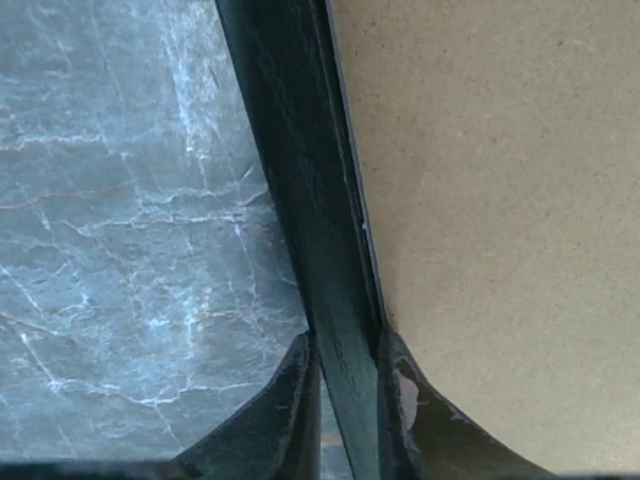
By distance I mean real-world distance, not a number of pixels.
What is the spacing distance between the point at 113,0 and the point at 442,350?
4.21 inches

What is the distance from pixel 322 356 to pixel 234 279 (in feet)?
0.096

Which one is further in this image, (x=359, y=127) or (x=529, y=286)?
(x=529, y=286)

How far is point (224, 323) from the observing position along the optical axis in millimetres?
159

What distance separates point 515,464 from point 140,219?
9.7 cm

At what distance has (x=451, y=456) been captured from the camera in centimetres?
7.5

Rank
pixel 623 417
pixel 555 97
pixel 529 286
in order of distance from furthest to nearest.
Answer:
pixel 623 417 → pixel 529 286 → pixel 555 97

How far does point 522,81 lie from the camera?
116 mm

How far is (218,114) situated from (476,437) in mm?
78

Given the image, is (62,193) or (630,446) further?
(630,446)

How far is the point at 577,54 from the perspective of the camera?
113mm

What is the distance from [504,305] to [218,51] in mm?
87

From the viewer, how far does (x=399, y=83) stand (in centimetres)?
11.7

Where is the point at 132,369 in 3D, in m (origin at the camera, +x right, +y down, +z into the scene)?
(-0.050, 0.035, 0.170)

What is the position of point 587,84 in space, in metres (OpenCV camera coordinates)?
(0.051, -0.029, 0.116)

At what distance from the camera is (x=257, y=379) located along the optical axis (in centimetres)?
17.2

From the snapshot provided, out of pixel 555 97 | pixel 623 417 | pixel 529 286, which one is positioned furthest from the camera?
pixel 623 417

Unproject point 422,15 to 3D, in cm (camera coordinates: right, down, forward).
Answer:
(1.8, -3.9, 11.0)

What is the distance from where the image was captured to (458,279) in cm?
14.4

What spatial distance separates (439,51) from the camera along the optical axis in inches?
4.47

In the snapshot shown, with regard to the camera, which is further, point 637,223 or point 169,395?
point 169,395

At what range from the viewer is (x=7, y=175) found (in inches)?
5.30
